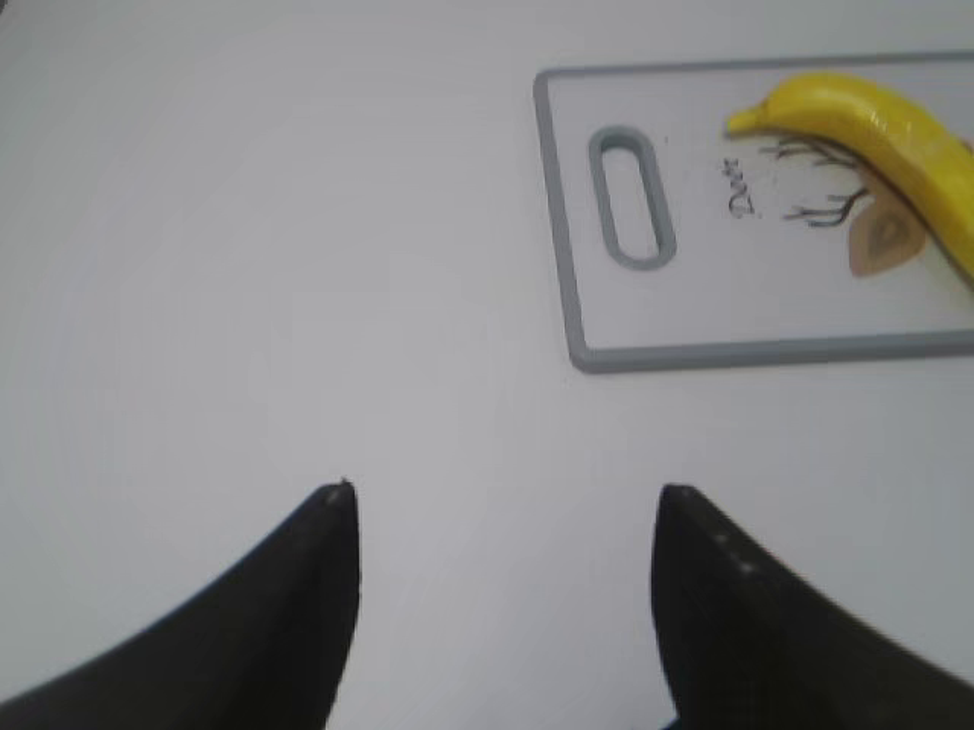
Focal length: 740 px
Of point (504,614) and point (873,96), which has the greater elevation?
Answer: Point (873,96) is higher.
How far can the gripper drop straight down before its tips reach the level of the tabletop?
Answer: I'd estimate 21.6 centimeters.
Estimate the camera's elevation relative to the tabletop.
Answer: It's 33.5 centimeters up.
